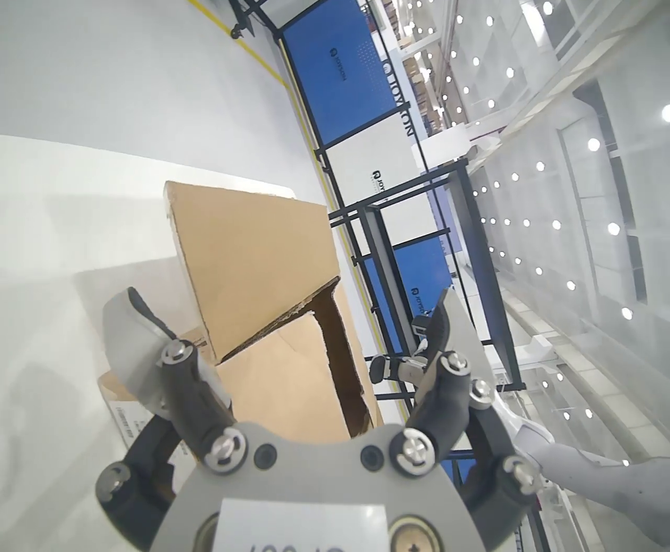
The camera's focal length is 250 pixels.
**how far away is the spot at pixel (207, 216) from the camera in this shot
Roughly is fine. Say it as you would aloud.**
Seventeen centimetres

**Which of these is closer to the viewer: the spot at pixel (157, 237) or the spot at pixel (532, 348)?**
The spot at pixel (157, 237)

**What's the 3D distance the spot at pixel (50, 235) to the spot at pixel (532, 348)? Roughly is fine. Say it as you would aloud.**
Six hundred forty-eight centimetres

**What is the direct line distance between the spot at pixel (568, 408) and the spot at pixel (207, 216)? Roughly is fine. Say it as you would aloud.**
Six hundred seventy-three centimetres

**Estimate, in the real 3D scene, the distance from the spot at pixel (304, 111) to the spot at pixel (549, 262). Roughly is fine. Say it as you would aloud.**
Five hundred thirty-nine centimetres

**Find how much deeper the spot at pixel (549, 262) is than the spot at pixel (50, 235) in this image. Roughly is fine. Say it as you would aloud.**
Four hundred fifty-seven centimetres

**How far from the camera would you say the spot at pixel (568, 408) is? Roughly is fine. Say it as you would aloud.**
Four hundred thirty centimetres

